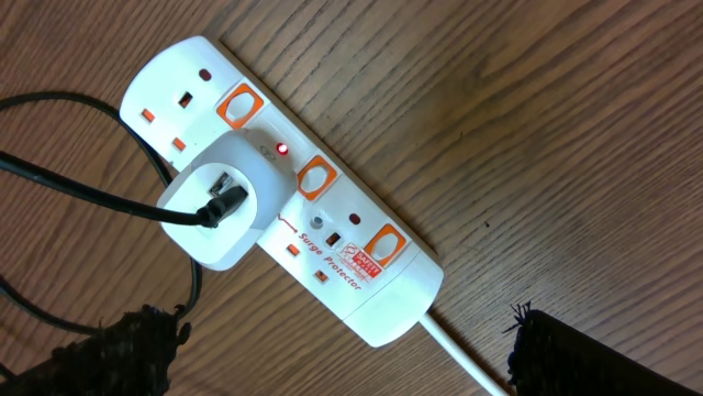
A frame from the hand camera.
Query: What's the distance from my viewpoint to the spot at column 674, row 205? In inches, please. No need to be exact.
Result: 8 in.
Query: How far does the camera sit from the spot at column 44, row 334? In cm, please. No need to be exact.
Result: 28 cm.
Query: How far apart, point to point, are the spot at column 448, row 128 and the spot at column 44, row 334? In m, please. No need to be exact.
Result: 0.34 m.
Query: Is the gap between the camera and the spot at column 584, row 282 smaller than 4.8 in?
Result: No.
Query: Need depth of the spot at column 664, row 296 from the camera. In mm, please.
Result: 212 mm.
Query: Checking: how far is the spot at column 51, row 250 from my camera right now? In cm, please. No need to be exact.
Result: 25 cm.
